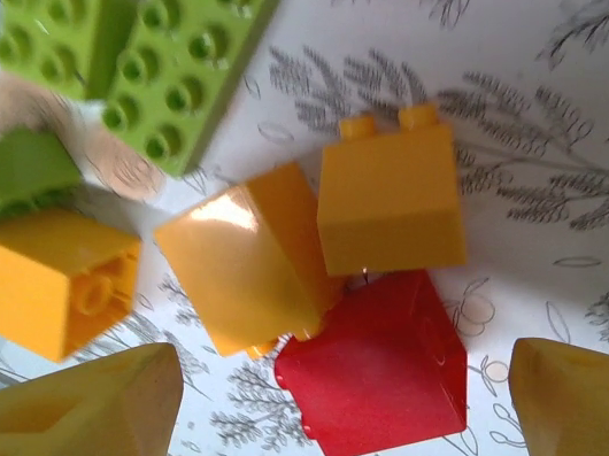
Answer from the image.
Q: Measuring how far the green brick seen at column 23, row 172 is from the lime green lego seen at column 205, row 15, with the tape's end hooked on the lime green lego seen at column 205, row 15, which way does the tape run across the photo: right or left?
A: left
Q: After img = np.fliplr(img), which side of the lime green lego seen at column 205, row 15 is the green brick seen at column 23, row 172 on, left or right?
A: right
